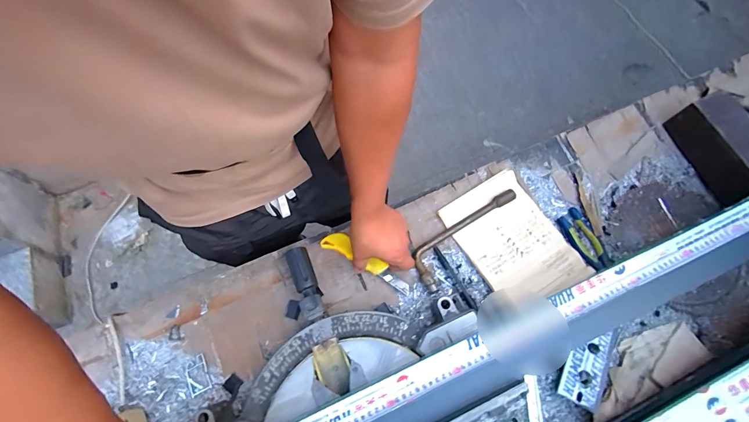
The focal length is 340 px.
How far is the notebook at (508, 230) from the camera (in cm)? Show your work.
Opposite edges: (469, 190), (553, 294)
True span parallel to the image plane ≈ 25.8 cm
Span in pixels = sqrt((553 - 469)^2 + (294 - 190)^2) = 134 px
Distance from the camera = focal length * true span / span in pixels = 340 * 25.8 / 134 = 65.5 cm
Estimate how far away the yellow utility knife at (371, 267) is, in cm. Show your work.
Opposite edges: (322, 238), (410, 289)
True span parallel to the image plane ≈ 18.9 cm
Span in pixels = sqrt((410 - 322)^2 + (289 - 238)^2) = 102 px
Distance from the camera = focal length * true span / span in pixels = 340 * 18.9 / 102 = 63.0 cm
